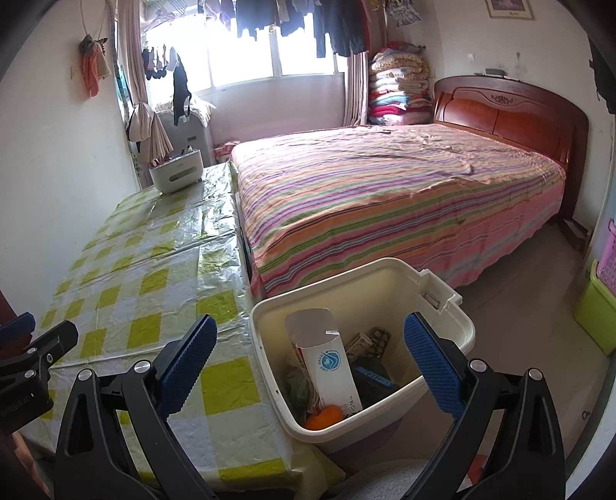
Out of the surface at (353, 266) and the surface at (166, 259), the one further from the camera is the surface at (353, 266).
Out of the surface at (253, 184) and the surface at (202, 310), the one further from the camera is the surface at (253, 184).
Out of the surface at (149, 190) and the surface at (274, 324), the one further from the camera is the surface at (149, 190).
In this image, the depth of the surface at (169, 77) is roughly 1470 mm.
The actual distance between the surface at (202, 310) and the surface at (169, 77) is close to 2416 mm.
